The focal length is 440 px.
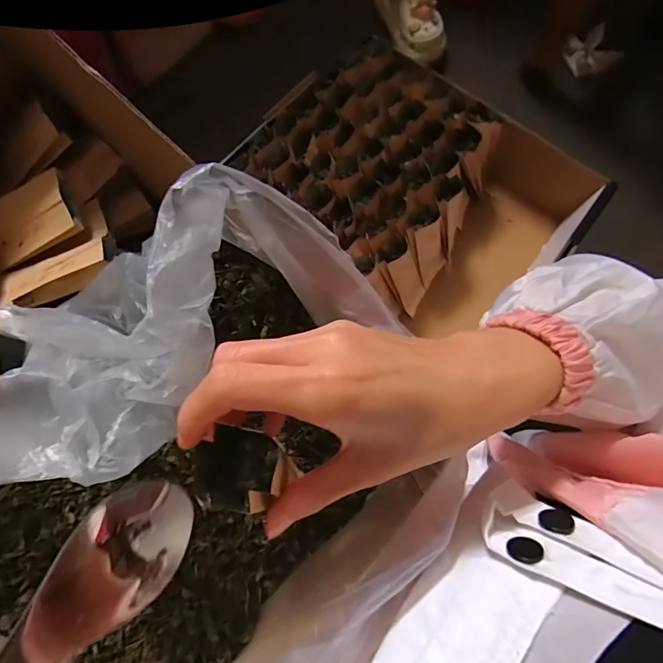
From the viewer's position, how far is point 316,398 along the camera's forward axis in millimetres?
171

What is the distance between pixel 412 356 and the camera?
19.9cm

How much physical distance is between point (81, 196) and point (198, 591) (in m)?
0.29

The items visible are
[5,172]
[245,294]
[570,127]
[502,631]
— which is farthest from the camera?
[570,127]

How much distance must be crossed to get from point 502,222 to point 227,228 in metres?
0.47

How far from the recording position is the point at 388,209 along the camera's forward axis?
52.5 cm

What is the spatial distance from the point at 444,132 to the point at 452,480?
43.9cm

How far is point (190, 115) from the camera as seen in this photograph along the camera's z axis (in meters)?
1.06

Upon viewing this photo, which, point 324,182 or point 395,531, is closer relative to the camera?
point 395,531

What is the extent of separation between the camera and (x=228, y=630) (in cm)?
27.1

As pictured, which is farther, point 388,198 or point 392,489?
point 388,198

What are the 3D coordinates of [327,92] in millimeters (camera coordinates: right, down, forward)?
(-5, -300, 554)

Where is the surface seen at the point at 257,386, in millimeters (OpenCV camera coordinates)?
(-28, 21, 168)

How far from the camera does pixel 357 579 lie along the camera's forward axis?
0.24 metres

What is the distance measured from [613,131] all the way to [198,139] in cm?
98.6

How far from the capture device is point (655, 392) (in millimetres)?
253

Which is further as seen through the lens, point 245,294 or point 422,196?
point 422,196

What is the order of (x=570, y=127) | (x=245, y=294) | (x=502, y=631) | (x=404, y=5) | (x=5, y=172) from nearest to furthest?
(x=502, y=631)
(x=245, y=294)
(x=5, y=172)
(x=404, y=5)
(x=570, y=127)

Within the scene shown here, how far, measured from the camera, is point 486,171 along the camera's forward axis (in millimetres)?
582

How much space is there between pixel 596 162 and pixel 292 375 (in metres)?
1.24

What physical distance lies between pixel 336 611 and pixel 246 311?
6.85 inches

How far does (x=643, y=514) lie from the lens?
0.20 m

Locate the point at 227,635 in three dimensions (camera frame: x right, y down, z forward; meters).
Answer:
(-0.063, 0.185, 0.270)
